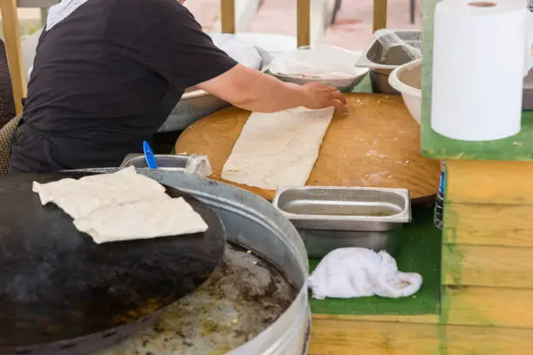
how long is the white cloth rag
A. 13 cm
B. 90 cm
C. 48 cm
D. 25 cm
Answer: D
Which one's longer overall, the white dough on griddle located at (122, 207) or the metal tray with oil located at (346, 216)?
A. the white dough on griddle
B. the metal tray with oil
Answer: A
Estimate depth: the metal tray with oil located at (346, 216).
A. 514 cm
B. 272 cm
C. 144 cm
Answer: B
